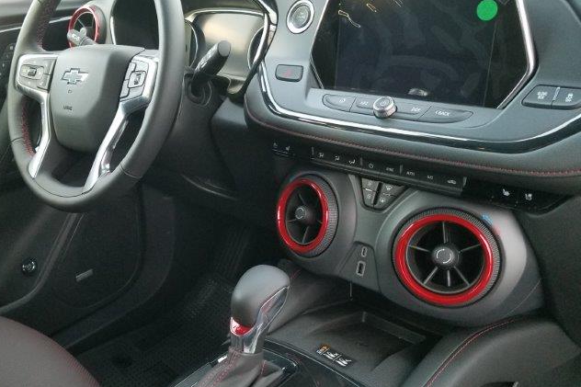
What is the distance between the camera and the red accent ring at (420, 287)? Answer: From the lens, the red accent ring at (420, 287) is about 36.4in away.
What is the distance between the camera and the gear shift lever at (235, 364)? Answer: From the lens, the gear shift lever at (235, 364) is about 35.5in away.
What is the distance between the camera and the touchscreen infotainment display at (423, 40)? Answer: From the lens, the touchscreen infotainment display at (423, 40) is about 36.2in away.
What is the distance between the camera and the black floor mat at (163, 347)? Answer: From the lens, the black floor mat at (163, 347) is about 52.0in away.
